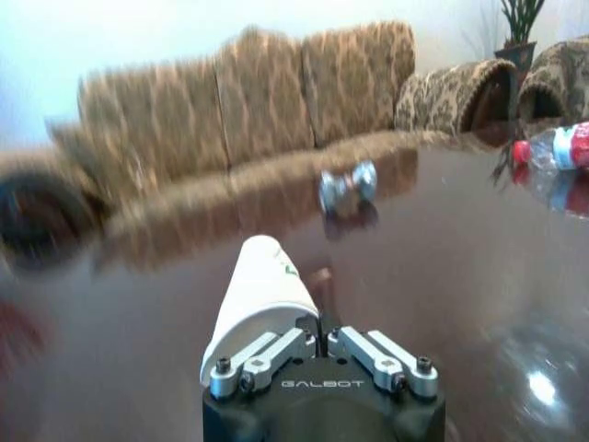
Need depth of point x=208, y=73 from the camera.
~1.7 m
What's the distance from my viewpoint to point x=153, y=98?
~1.6 m
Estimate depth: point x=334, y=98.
~1.8 m
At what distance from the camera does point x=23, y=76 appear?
~1.7 m
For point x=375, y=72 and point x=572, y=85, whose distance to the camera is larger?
point x=375, y=72
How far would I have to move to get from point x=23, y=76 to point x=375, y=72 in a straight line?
~2.1 m
